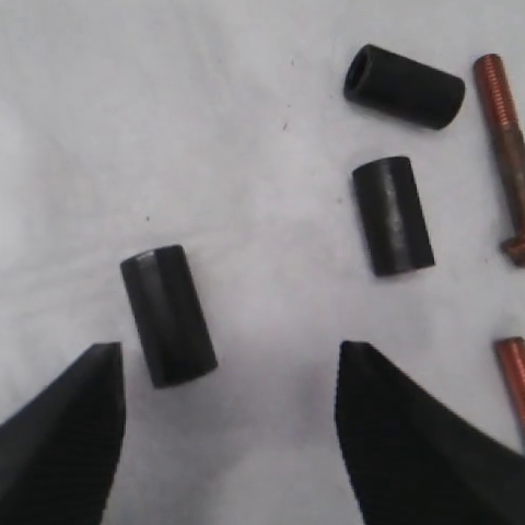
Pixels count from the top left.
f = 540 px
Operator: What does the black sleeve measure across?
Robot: Maybe 18 millimeters.
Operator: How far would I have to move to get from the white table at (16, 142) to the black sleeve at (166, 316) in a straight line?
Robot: My estimate is 61 millimeters.
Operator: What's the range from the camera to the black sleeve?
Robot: About 132 millimeters from the camera.
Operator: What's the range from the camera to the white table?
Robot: About 142 millimeters from the camera.
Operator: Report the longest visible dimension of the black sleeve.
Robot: 33 millimeters or so.
